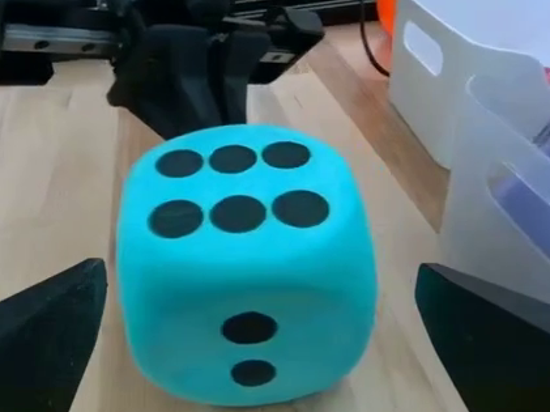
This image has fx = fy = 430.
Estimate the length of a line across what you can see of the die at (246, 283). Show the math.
Real size ≈ 9.7 cm
Endpoints: (233, 126), (257, 404)
Apparent size = √((257 - 233)² + (404 - 126)²) = 279 px
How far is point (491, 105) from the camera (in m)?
0.219
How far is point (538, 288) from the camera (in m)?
0.157
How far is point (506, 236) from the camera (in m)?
0.169
